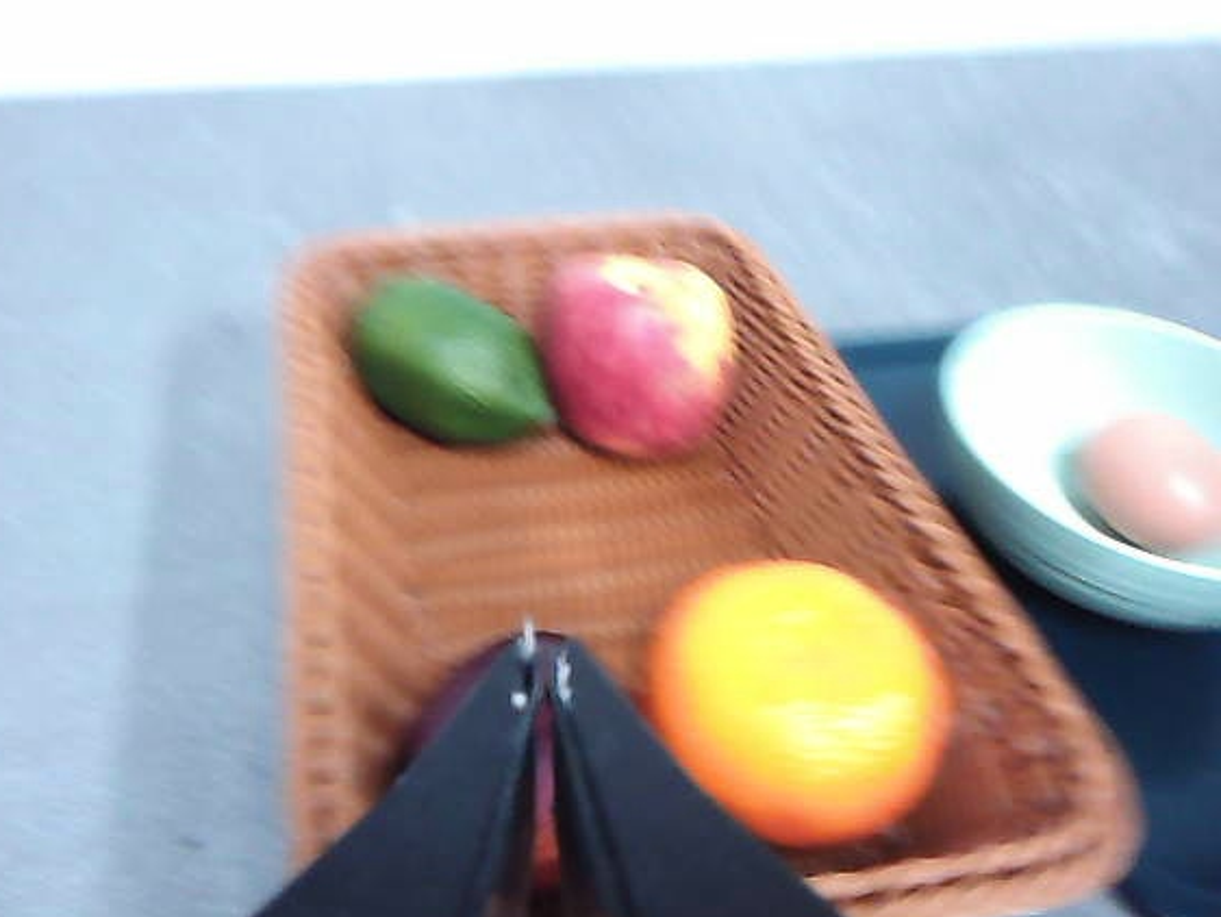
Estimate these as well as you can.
the green fruit near (446, 361) breadth (cm) ... 5
more remote of the orange near (798, 687) and the basket near (426, 544) ... basket
the green fruit near (446, 361) longest dimension (cm) ... 8
